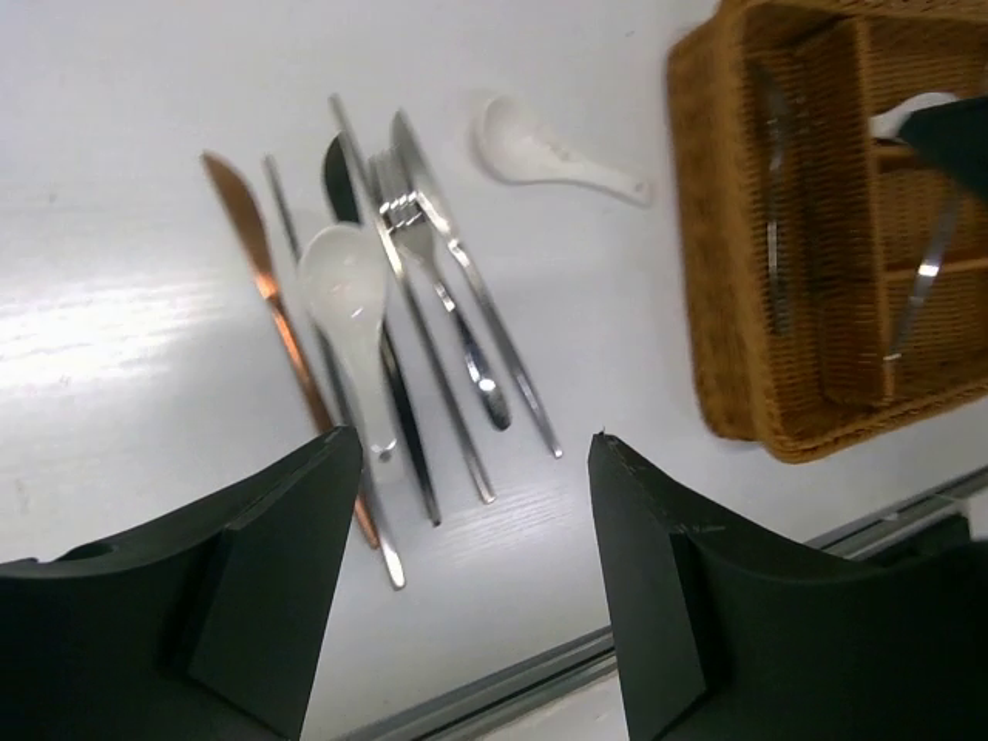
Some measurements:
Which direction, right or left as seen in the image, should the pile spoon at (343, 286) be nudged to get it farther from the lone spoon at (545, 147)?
Left
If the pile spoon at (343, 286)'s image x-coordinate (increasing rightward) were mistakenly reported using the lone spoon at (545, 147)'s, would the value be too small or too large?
Too large
